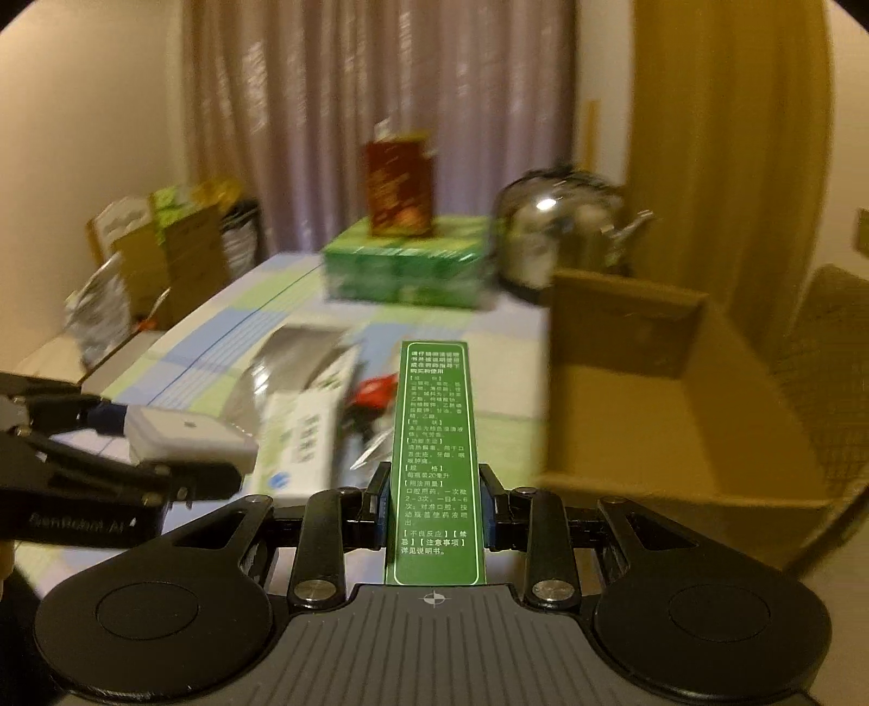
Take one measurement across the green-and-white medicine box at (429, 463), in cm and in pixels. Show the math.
Actual size ≈ 2.7 cm
Opposite edges: (392, 462), (478, 465)
Size in the image = sqrt((478 - 392)^2 + (465 - 462)^2) = 86 px
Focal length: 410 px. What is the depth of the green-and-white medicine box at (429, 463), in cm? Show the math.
Depth = focal length * actual size / size in the image = 410 * 2.7 / 86 = 12.9 cm
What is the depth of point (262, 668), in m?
0.039
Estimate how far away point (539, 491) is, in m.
0.096
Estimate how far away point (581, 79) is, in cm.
103.1
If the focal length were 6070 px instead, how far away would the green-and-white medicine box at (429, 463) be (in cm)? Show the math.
Depth = focal length * actual size / size in the image = 6070 * 2.7 / 86 = 190.6 cm
